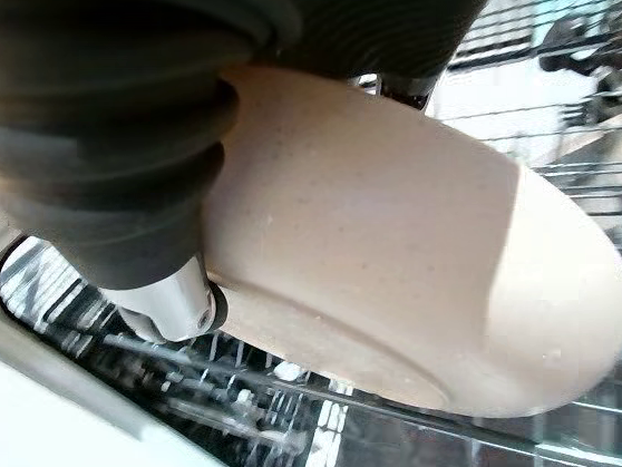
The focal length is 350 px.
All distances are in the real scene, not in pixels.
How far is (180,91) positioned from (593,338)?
0.339 ft

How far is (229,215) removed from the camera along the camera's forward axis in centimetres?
7.9

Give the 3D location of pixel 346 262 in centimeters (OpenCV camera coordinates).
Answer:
(0.7, 0.6, 7.5)

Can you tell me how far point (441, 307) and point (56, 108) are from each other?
0.08m

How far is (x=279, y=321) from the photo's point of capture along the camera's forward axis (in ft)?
0.36

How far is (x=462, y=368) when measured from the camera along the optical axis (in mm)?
86

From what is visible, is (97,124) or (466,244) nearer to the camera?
(97,124)

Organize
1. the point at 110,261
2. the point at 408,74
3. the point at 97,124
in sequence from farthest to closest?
the point at 408,74 → the point at 110,261 → the point at 97,124

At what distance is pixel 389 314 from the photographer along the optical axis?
0.255 feet

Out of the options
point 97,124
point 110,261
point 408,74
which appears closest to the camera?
point 97,124

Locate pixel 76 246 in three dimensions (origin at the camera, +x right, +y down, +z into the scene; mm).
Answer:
(-44, 2, 62)

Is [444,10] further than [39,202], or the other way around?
[444,10]

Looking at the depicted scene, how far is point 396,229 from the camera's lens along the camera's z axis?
74mm

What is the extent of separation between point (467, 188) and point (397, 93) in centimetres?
4.6

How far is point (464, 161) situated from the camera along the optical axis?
76 millimetres

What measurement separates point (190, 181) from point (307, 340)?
82 mm

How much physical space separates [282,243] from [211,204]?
19mm

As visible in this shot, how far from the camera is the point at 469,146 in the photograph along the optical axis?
0.250 feet

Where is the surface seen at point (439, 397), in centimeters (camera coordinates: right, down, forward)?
(3.9, 5.0, 10.9)

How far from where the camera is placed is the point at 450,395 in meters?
0.10

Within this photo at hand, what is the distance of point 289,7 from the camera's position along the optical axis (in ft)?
0.19
